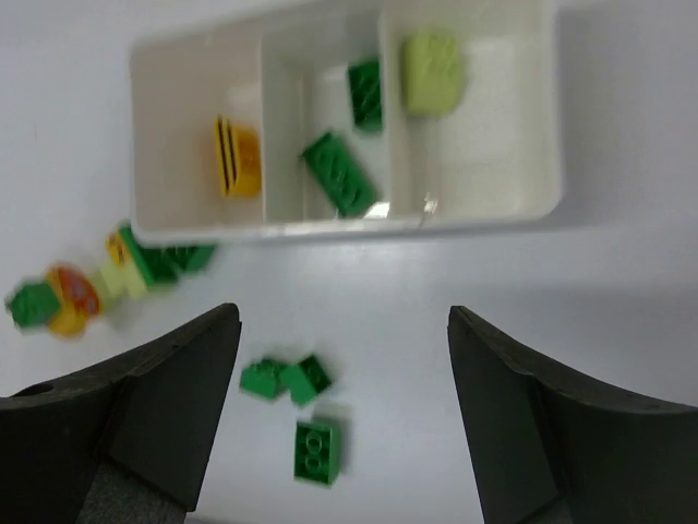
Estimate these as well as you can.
1. Robot gripper question: is the green brick seen at (316, 464) within 30cm of the fingertips in a straight line?
1: No
2: Yes
2: Yes
2. If someone slid the green brick seen at (316, 464) over to the white tray seen at (478, 166), would it travel up or down in the frame?
1: down
2: up
2: up
3. How should the gripper move sideways to get away from the white tray seen at (478, 166): to the left or to the right?
1: left
2: right
1: left
